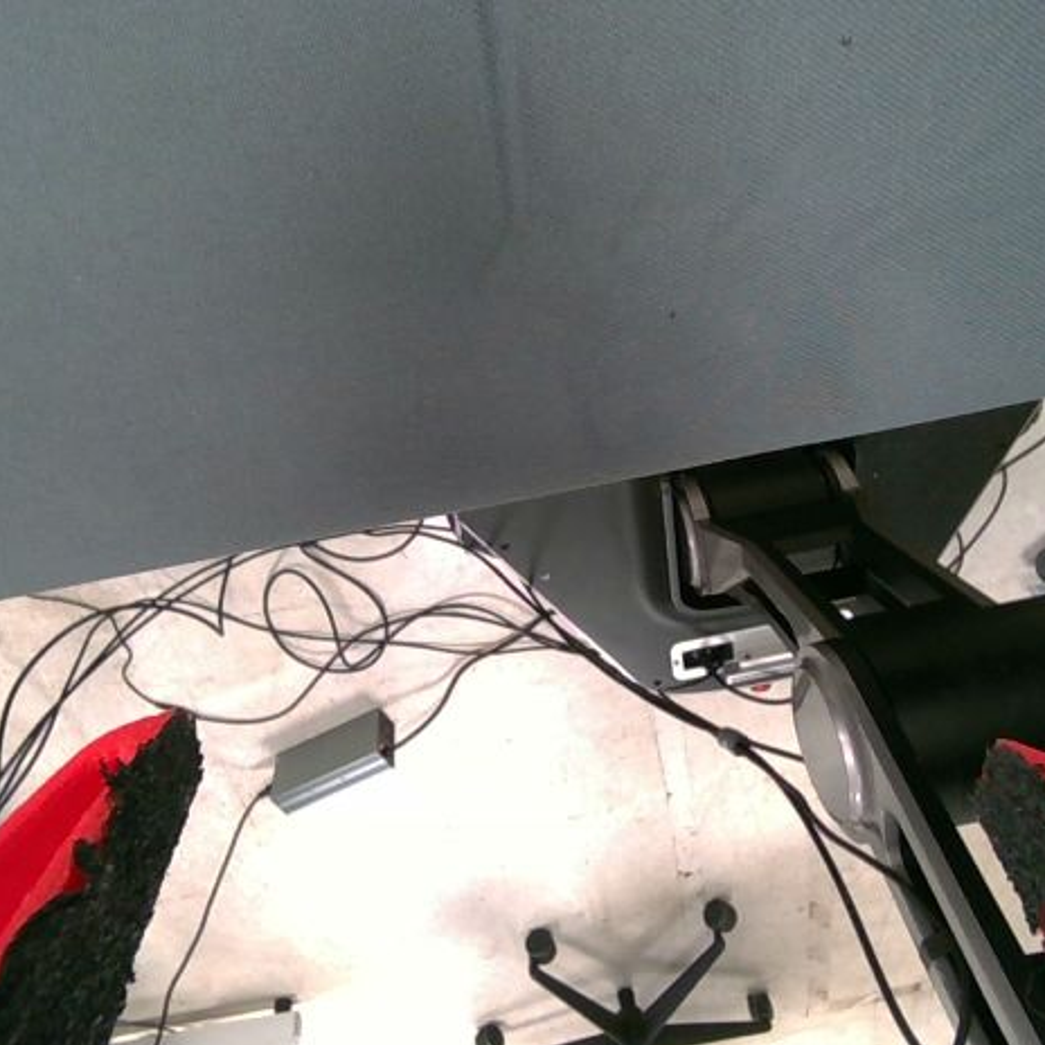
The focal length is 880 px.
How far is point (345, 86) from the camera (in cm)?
17.0
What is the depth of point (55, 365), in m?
0.194
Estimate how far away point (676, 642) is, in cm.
99.8
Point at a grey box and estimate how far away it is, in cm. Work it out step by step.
Position in the image: (343, 755)
Endpoints: (274, 785), (392, 734)
Apparent size = sqrt((392 - 274)^2 + (785 - 734)^2) = 129 px
Actual size: about 22.0 cm
Distance = focal length * actual size / apparent size = 880 * 22.0 / 129 = 150.1 cm
